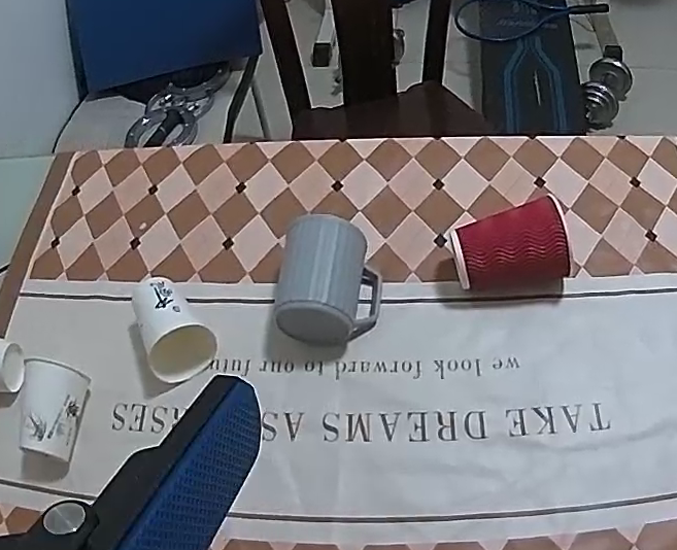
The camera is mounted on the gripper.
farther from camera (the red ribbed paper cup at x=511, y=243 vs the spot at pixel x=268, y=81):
The spot at pixel x=268, y=81
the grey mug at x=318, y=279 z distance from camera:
0.582 meters
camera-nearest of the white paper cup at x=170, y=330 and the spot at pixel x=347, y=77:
The white paper cup at x=170, y=330
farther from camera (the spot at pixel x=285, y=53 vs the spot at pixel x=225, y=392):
The spot at pixel x=285, y=53
